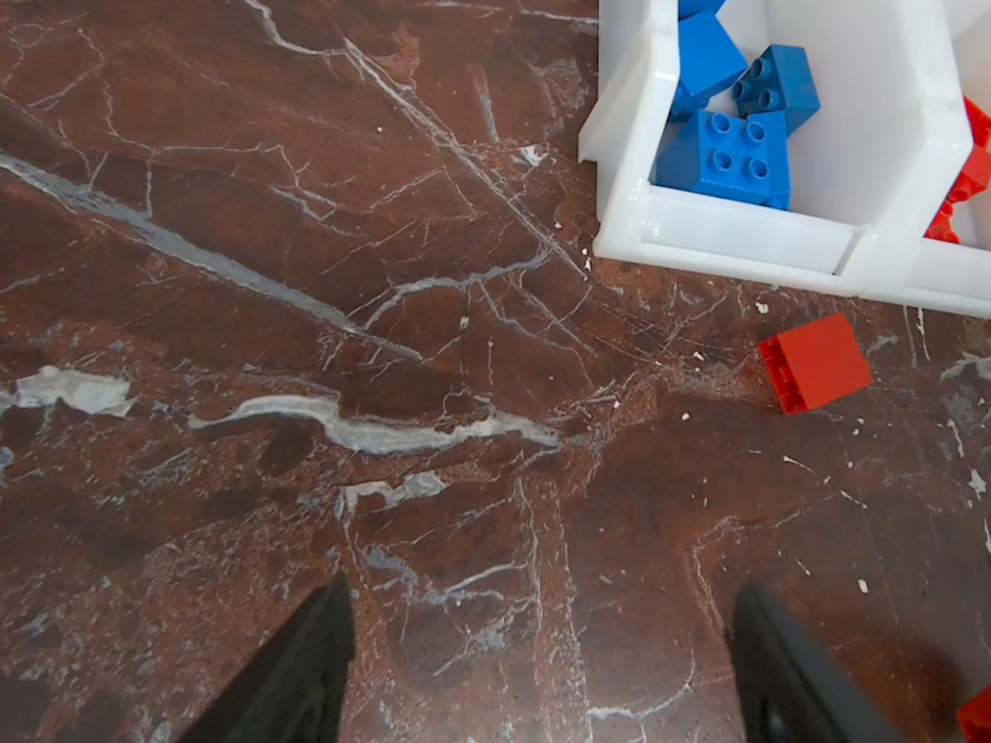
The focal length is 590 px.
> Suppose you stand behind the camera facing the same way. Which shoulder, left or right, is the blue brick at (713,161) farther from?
left
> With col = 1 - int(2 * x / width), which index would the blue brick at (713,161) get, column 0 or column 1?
column 0
